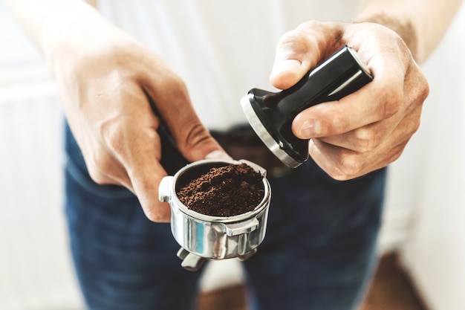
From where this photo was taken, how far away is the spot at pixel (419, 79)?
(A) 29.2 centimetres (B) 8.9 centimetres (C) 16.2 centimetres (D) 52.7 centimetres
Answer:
(D) 52.7 centimetres
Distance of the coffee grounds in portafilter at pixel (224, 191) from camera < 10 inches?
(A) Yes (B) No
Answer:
(B) No
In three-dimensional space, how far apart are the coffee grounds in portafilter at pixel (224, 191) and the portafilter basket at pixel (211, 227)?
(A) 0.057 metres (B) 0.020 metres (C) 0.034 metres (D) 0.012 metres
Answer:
(C) 0.034 metres
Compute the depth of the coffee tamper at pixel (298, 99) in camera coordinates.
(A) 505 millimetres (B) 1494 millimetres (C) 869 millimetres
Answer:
(A) 505 millimetres
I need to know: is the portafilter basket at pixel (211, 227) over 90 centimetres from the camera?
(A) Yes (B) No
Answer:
(B) No
